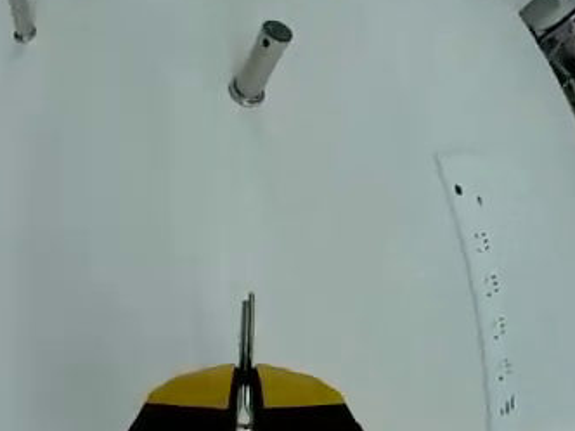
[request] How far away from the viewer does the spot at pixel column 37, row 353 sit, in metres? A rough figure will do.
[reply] around 0.15 m
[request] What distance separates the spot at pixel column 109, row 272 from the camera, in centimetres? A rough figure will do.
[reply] around 18 cm
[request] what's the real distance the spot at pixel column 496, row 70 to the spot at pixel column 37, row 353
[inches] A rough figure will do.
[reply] around 25 in
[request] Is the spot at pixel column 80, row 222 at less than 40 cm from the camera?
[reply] yes
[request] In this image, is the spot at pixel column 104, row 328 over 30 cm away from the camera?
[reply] no
